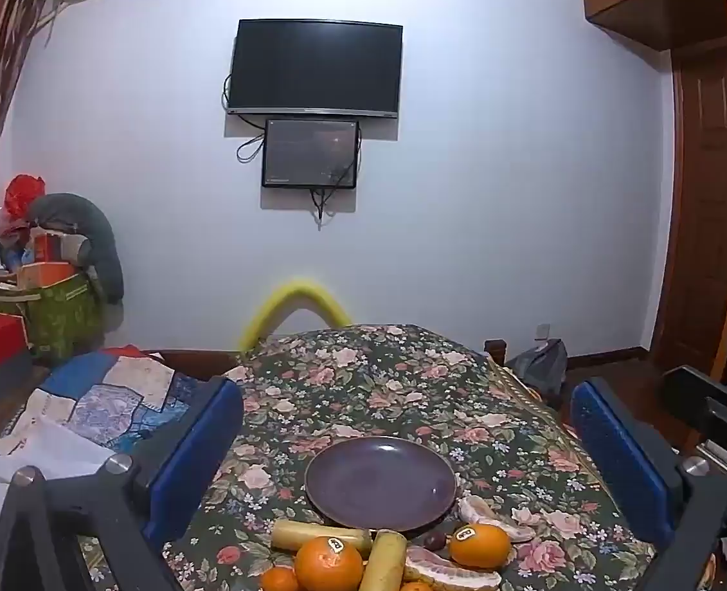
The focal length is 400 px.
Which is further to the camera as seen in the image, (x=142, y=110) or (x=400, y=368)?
(x=142, y=110)

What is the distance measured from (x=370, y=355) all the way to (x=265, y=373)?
24.7 cm

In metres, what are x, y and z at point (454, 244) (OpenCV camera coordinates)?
(0.419, -0.235, 1.789)

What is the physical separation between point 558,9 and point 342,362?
6.823 ft

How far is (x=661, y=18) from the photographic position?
3.968ft

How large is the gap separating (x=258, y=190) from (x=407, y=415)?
1270 mm

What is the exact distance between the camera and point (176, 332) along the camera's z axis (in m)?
1.73

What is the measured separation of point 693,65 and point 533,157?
4.200 feet

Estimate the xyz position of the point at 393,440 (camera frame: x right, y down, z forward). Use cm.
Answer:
(4.1, 21.8, 56.7)

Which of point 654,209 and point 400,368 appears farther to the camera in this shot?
point 654,209

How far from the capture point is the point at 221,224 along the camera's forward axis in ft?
5.38

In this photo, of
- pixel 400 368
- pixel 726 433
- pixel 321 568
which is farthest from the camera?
pixel 400 368

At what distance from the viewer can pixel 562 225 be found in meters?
1.83

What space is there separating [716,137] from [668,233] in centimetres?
68.6

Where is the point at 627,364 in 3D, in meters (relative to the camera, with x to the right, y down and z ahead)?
(1.637, 0.467, 2.062)

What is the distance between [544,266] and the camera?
1.88 meters

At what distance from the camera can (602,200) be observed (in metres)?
1.82

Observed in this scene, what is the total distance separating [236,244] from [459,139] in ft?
3.63

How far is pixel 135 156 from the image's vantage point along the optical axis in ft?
4.93

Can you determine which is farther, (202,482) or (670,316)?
(670,316)

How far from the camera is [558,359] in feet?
5.50

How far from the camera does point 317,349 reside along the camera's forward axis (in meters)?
0.92

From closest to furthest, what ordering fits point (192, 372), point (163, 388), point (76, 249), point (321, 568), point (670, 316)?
point (321, 568) < point (163, 388) < point (192, 372) < point (76, 249) < point (670, 316)
